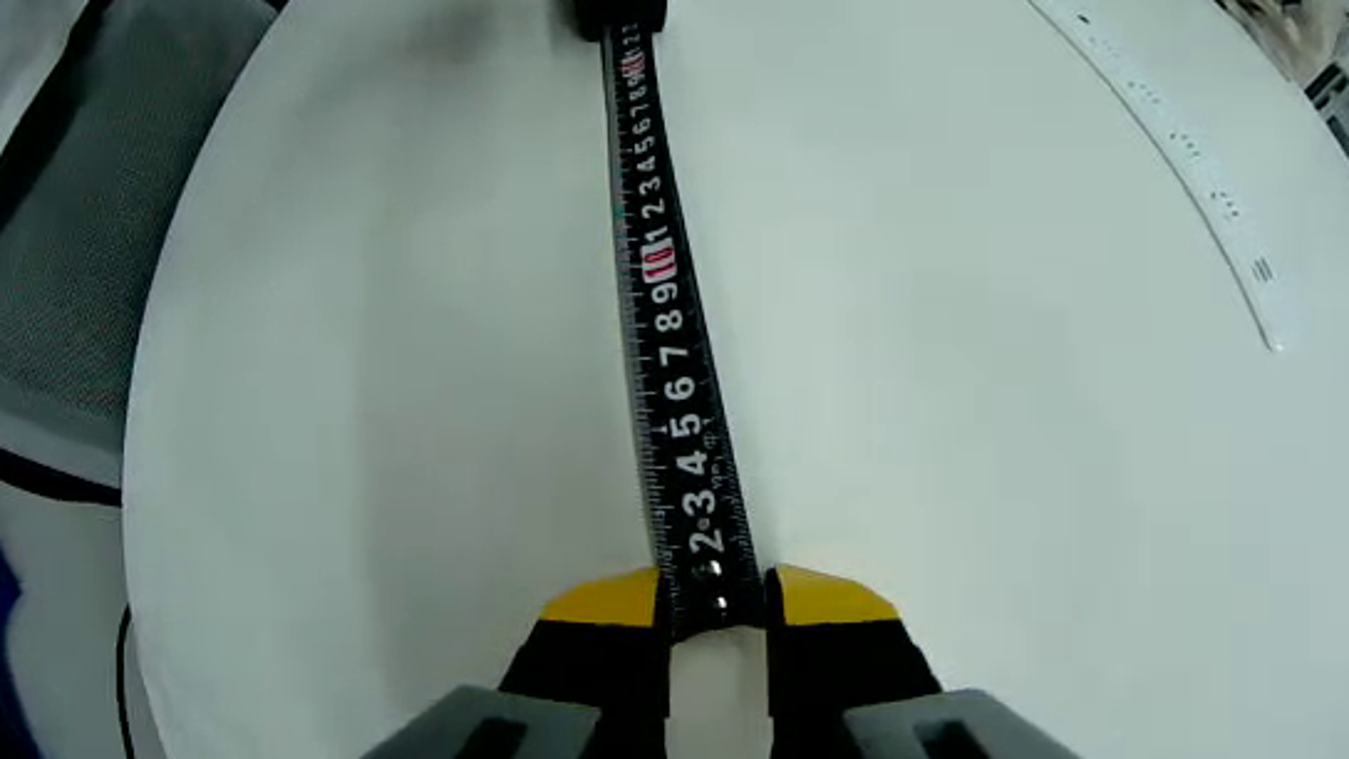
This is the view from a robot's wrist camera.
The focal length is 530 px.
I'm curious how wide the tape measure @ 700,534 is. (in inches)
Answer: 0.9
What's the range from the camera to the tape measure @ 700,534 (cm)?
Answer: 11.4
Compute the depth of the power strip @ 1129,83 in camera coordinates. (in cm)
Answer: 22.6
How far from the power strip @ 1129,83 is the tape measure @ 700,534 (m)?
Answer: 0.342
